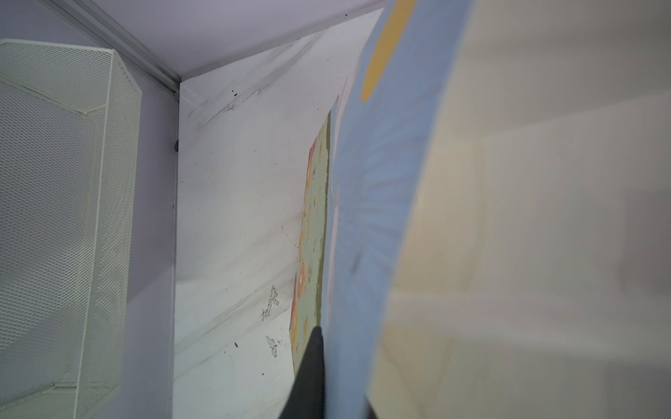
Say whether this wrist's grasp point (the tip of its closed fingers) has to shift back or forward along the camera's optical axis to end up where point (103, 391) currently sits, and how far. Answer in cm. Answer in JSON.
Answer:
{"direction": "forward", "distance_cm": 11.4}

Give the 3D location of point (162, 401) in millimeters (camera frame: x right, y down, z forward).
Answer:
(-263, 289, 371)

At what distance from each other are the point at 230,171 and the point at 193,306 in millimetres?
214

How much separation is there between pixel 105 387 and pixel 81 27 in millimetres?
477

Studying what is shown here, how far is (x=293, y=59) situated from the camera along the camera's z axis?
1.354ft

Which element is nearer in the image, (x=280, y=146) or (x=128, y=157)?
(x=128, y=157)

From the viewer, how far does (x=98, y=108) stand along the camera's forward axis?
1.029 ft

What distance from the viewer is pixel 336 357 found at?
0.074m

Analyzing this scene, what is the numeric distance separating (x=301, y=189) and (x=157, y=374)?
360 millimetres

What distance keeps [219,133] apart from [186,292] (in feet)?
0.858

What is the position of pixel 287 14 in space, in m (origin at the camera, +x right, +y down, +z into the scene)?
(-0.073, -0.311, 0.408)

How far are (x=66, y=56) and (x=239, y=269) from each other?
0.983 feet

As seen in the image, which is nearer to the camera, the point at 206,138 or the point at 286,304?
the point at 286,304

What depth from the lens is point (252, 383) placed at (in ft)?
1.095

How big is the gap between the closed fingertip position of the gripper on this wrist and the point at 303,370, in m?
0.025

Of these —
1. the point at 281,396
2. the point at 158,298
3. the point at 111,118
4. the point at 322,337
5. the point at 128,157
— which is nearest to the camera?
the point at 322,337

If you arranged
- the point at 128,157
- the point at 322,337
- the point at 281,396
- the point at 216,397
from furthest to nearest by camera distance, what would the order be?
1. the point at 216,397
2. the point at 281,396
3. the point at 128,157
4. the point at 322,337

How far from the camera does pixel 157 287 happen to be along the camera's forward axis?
0.399 m

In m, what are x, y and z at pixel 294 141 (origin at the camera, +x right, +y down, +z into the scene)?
(-0.058, -0.099, 0.384)

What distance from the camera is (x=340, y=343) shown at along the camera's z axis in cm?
7.7

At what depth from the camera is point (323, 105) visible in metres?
0.382

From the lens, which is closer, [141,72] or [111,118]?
[111,118]

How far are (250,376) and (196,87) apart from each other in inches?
19.13

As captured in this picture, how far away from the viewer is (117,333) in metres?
0.233

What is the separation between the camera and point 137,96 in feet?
0.943

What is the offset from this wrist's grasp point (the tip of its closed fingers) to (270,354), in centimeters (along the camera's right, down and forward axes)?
(-8.3, 14.6, 24.0)

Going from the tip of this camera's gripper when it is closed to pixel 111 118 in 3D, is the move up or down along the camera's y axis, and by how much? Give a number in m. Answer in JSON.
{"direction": "up", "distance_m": 0.133}
